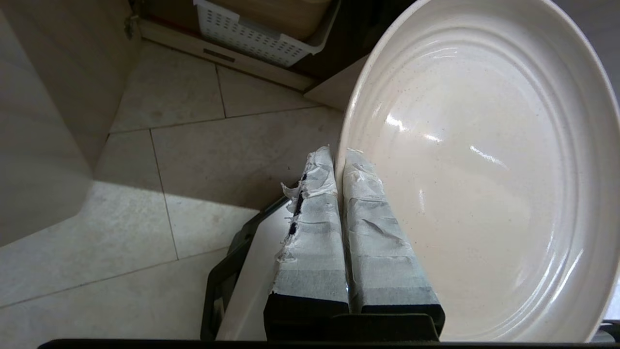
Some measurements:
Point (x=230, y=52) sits 691mm from the camera.
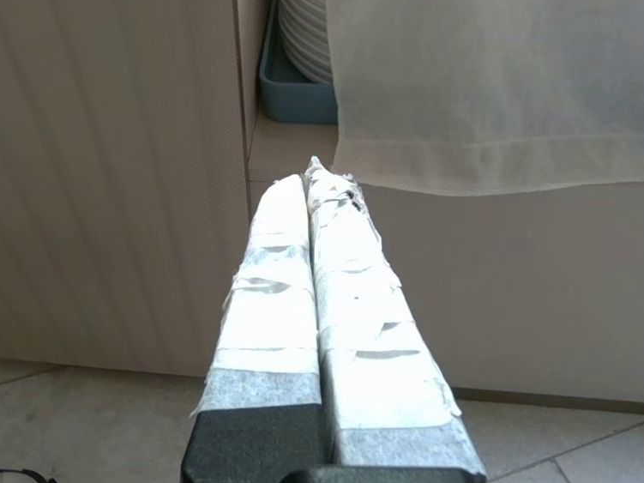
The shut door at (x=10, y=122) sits 401mm from the camera.
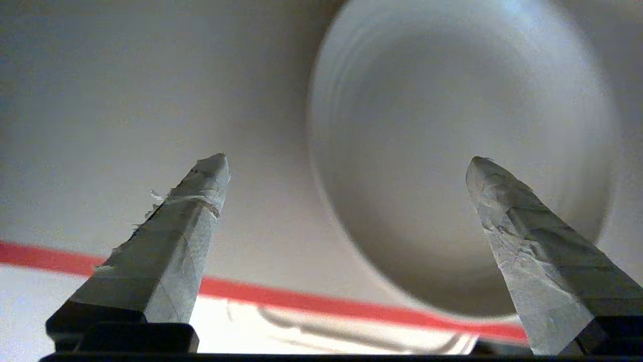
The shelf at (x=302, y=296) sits 163mm from the camera.
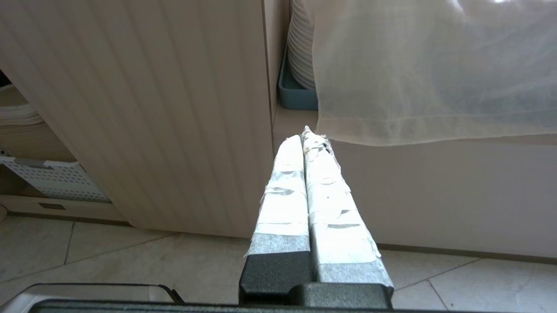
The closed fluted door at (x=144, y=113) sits 440mm from the camera.
